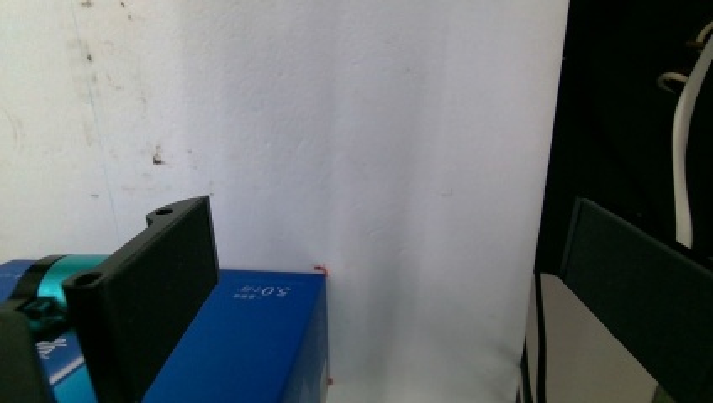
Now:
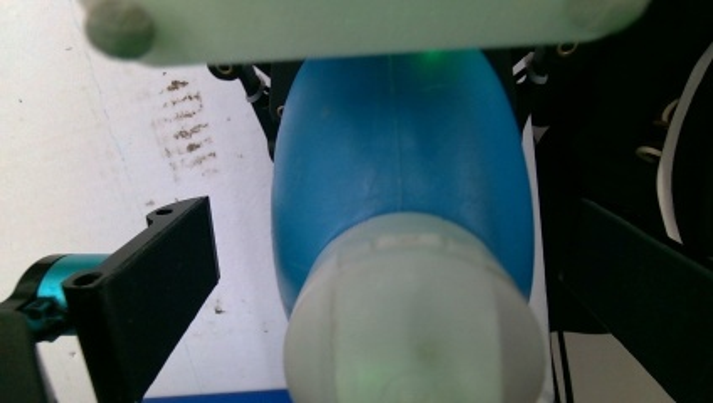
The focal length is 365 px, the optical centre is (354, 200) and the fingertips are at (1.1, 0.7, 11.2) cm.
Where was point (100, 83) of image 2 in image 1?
out of view
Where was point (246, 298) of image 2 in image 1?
[193, 148]
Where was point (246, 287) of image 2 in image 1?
[193, 136]
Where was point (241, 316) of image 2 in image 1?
[184, 171]
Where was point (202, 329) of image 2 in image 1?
[135, 184]
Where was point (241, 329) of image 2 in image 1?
[182, 188]
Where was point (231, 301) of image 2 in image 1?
[174, 150]
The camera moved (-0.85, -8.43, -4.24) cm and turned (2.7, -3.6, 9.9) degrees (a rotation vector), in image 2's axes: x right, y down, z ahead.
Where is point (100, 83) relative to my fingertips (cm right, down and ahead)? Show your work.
Same point in image 1: out of view, so can't triangulate
Estimated depth ≈ 26.7 cm
Right of the camera ≈ -18.9 cm
Down from the camera ≈ -8.7 cm
From the fingertips = (right, down, depth) − fingertips = (-18.9, -8.7, 26.7) − (1.1, 0.7, 11.2) = (-20.0, -9.4, 15.5) cm
If I closed now, would that point be between the fingertips? no
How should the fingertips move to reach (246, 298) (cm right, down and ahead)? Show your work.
Same point in image 1: (193, 148)
Lens distortion: small
Corrected for the turn = (193, 148) rotated by (-2.7, 3.6, -9.9) degrees = (215, 192)
Disparity in y = 192 − 298 = -106 px
Pixels from centre = 192 − 200 = -8 px
Depth = (focal length × move down − pixels from centre × move ahead) ÷ disparity = (365 × (-8.43) − (-8) × (-4.24)) ÷ (-106) = (-3076.95 − 33.92) ÷ (-106) = -3110.87 ÷ (-106) = 29.3 cm
Right of the camera = (x − centre x) × depth ÷ focal length = (246 − 354) × 29.3 ÷ 365 = -8.7 cm
Down from the camera = (y − centre y) × depth ÷ focal length = (298 − 200) × 29.3 ÷ 365 = 7.9 cm
From the fingertips = (right, down, depth) − fingertips = (-8.7, 7.9, 29.3) − (1.1, 0.7, 11.2) = (-9.8, 7.2, 18.1) cm
If I closed now, would that point be between the fingertips? no
